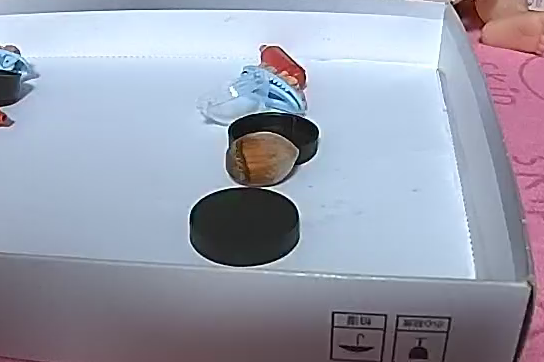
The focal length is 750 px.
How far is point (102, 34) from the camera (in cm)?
36.2
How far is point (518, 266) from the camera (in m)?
0.166
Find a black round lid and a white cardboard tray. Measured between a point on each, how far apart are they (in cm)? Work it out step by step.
Black round lid: pixel (242, 224), depth ≈ 22.7 cm
White cardboard tray: pixel (398, 93), depth ≈ 32.2 cm
Offset across the image ≈ 9.1 cm
Depth offset = 32.2 − 22.7 = 9.5 cm
Total distance = √(offset across the image² + depth offset²) = √(9.1² + 9.5²) = 13.2 cm
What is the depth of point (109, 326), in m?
0.174
